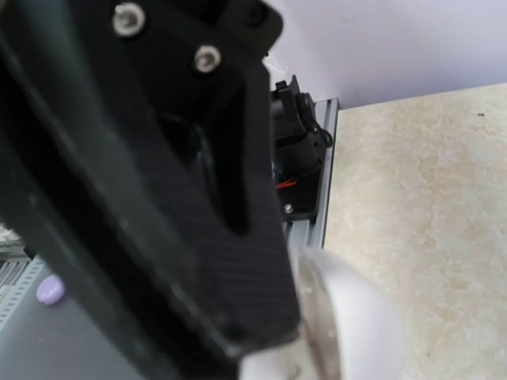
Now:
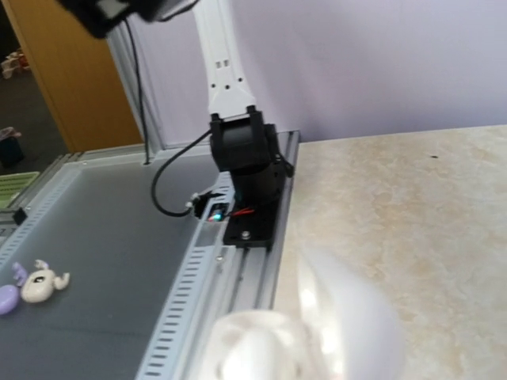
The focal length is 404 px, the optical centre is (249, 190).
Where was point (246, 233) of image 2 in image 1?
[289, 207]
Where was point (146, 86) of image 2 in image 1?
hidden
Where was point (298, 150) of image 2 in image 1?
[337, 117]
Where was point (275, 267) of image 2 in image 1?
[320, 240]
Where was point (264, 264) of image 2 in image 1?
[308, 236]
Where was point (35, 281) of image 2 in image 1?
hidden
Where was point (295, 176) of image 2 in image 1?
[336, 145]
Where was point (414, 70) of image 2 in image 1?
[453, 25]
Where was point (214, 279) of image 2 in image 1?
hidden
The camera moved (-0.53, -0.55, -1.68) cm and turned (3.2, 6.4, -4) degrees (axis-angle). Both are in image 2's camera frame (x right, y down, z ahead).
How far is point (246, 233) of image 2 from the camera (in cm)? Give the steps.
Same point in image 1: (289, 207)
Lens distortion: small
Without the rotation = (289, 207) rotated by (-3.2, -6.4, 4) degrees = (242, 231)
Shift in x = 242 - 246 = -4 px, too small to triangulate
Depth by eye ≈ 53.6 cm
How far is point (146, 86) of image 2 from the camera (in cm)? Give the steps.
Same point in image 1: hidden, so can't triangulate
Depth by eye ≈ 76.7 cm
